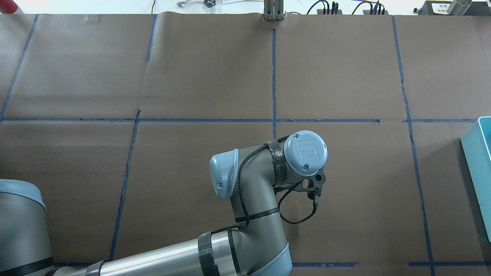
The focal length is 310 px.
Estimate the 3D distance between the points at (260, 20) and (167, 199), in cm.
65.5
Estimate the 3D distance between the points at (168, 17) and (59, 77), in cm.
38.6
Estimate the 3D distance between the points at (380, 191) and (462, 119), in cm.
34.5
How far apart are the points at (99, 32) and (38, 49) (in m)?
0.193
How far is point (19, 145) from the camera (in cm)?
85.9
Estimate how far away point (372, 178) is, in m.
0.837
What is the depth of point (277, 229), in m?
0.492
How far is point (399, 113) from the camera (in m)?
0.907
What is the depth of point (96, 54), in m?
0.978
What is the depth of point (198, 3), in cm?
120.0
